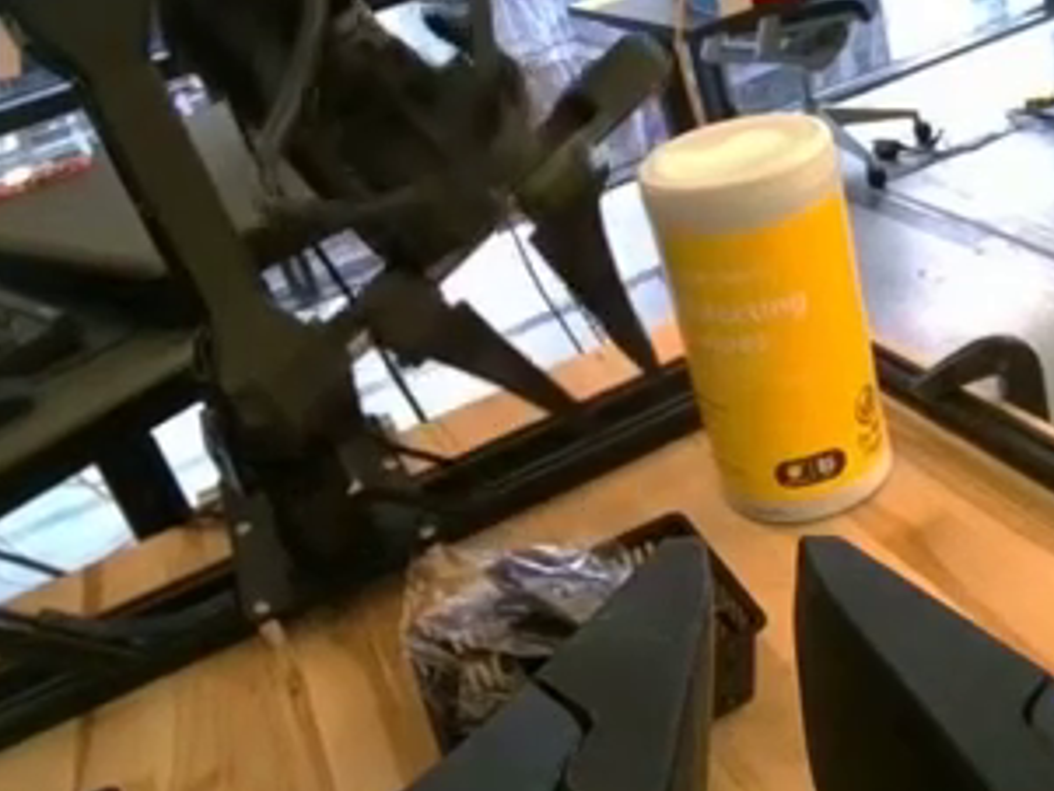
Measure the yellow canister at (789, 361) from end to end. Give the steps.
Real size ≈ 22.6 cm
Opposite edges: (726, 125), (830, 513)
Apparent size = √((830 − 726)² + (513 − 125)²) = 402 px
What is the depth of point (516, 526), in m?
0.734
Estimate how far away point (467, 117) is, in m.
0.367
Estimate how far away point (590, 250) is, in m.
0.407
